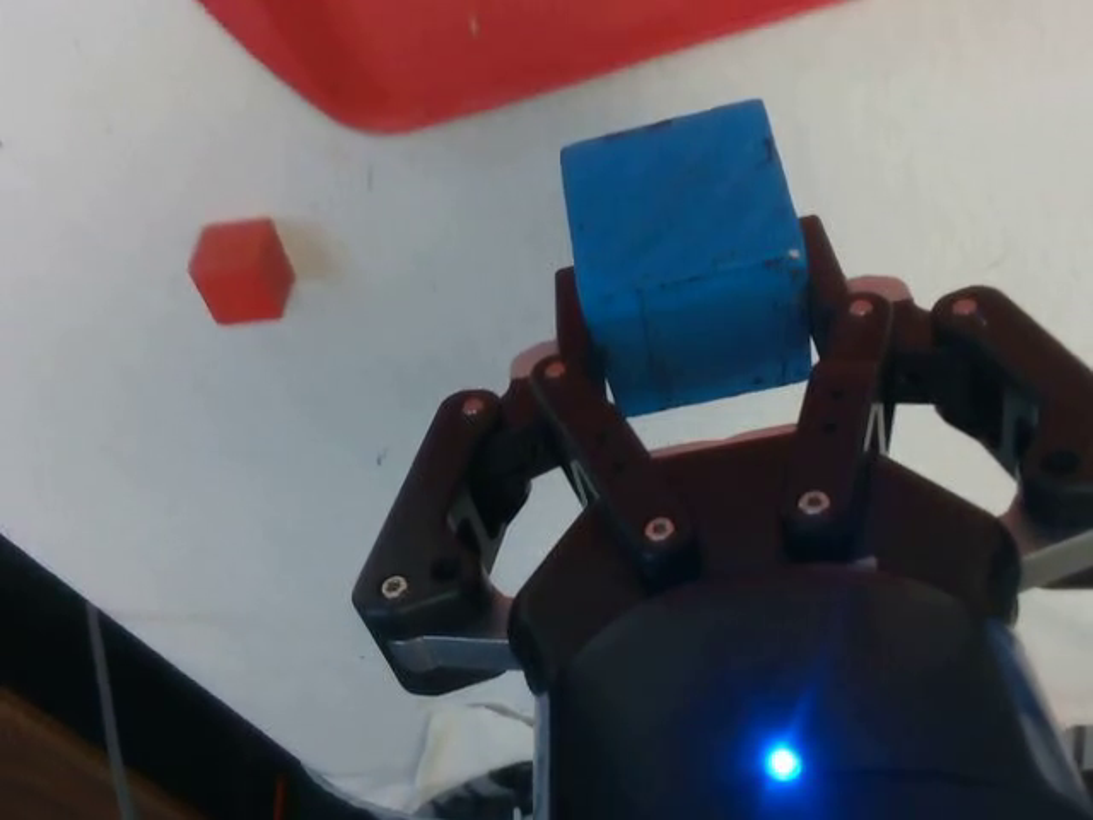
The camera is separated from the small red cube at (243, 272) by 0.404 m.
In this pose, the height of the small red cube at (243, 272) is 0.030 m.
